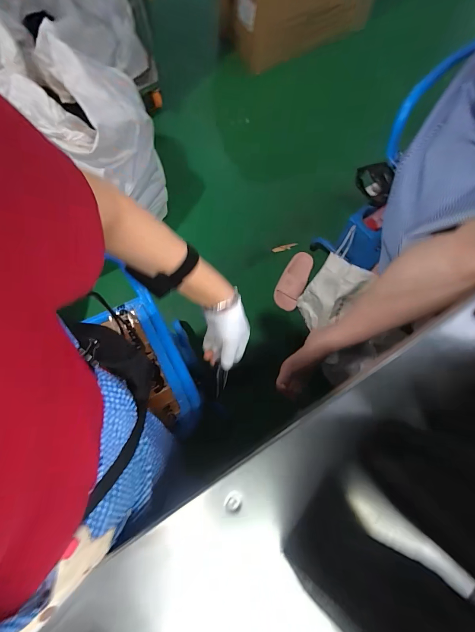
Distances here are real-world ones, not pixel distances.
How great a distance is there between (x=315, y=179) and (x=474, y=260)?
103.1 cm

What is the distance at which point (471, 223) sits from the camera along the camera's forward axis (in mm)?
458

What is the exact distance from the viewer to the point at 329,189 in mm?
1321

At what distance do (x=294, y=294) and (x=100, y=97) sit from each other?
0.78 meters

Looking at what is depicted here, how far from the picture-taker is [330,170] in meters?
1.33

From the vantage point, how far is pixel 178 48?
4.613 ft

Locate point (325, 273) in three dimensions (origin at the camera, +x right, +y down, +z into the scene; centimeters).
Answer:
(26.5, -12.7, 90.4)

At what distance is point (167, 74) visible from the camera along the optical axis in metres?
1.43

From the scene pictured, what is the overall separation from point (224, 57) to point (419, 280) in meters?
1.44

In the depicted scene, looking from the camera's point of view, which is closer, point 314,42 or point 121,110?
point 121,110

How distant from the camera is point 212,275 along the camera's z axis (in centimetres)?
40.4

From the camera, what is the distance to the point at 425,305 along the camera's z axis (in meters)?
0.49

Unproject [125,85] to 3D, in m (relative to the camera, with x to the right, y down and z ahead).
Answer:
(-0.333, -0.683, 0.897)

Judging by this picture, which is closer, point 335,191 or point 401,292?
point 401,292

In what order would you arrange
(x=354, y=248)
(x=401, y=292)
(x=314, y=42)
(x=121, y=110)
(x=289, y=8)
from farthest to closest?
(x=314, y=42) > (x=289, y=8) > (x=354, y=248) > (x=121, y=110) > (x=401, y=292)

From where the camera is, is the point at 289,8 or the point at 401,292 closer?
the point at 401,292

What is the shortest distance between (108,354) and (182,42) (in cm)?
164.0

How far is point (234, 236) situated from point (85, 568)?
1396mm

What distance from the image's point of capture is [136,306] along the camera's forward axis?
549mm

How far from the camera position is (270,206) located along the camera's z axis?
143.6 cm

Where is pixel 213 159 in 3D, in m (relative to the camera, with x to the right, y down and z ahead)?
(-0.114, -0.741, 1.429)

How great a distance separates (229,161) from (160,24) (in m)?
0.68

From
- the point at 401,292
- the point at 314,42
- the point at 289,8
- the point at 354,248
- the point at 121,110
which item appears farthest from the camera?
the point at 314,42
